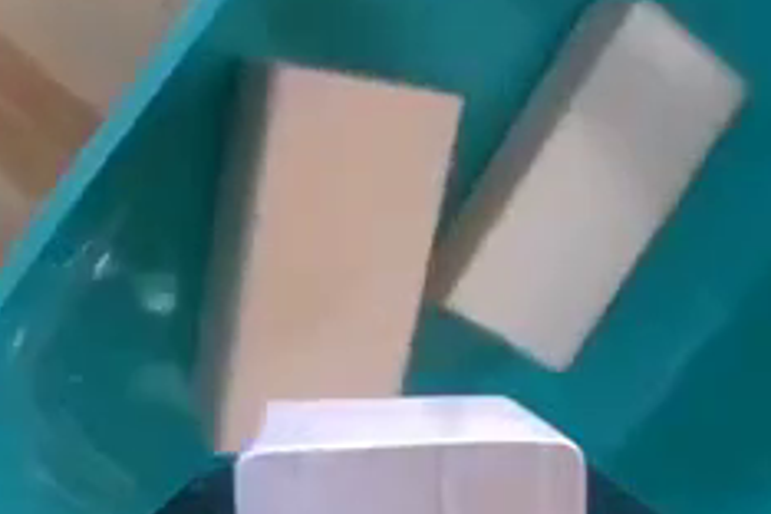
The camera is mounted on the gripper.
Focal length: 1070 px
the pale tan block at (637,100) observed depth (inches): 7
